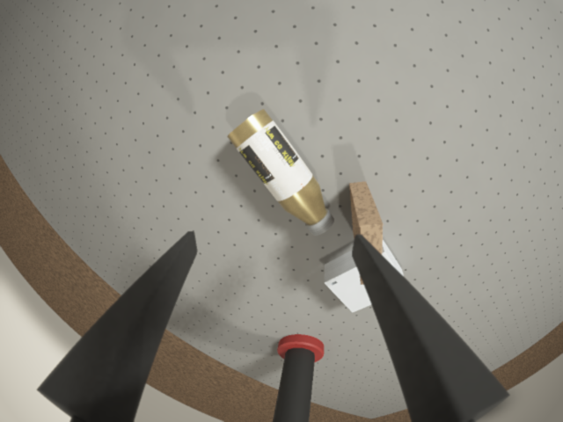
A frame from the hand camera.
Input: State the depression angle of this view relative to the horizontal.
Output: 60°
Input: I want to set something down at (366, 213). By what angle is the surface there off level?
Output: 90°
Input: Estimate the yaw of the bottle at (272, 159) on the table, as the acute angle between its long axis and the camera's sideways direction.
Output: 53°
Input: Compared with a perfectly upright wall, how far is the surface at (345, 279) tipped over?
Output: 89°
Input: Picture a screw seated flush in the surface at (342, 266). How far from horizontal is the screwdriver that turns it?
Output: 0°
